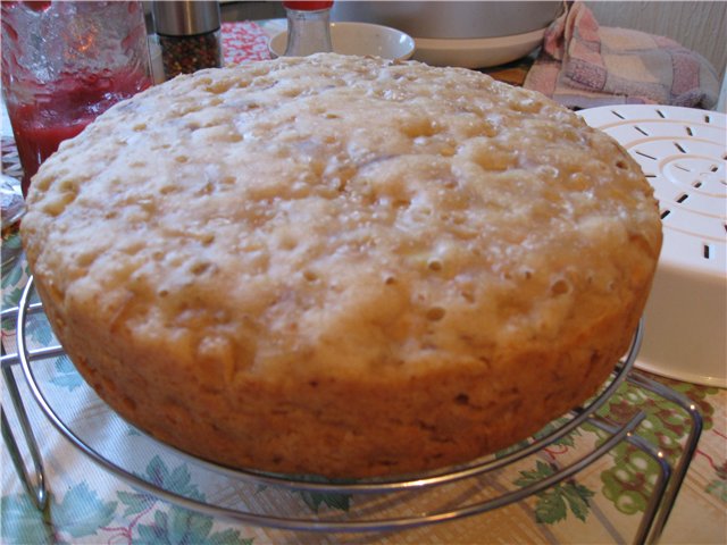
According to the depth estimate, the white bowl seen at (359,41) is 76.3 cm from the camera.
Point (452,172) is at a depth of 46.5 cm.
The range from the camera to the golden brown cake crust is 43.3 cm.
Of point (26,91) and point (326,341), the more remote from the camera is point (26,91).
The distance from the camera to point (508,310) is 43.0 cm.
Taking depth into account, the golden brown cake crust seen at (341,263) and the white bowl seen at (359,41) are 37.0 cm apart.
